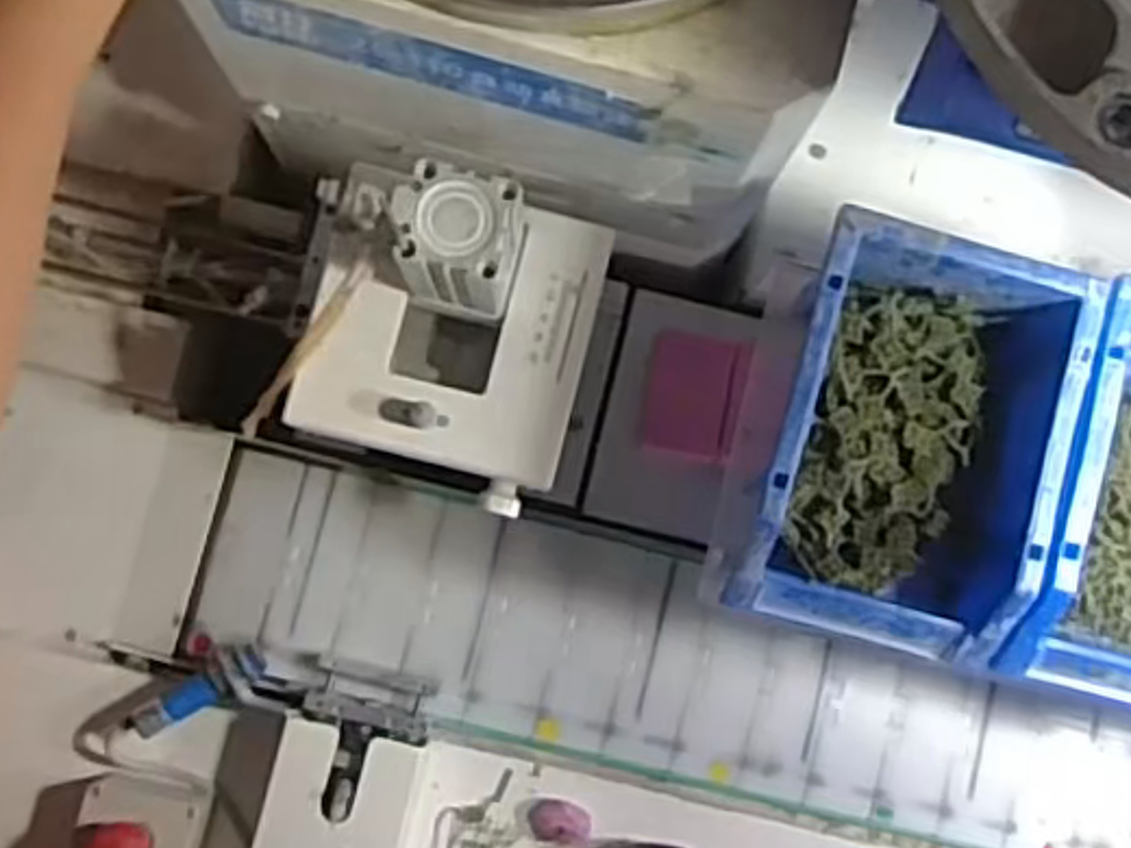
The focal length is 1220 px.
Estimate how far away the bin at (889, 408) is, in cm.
54.9
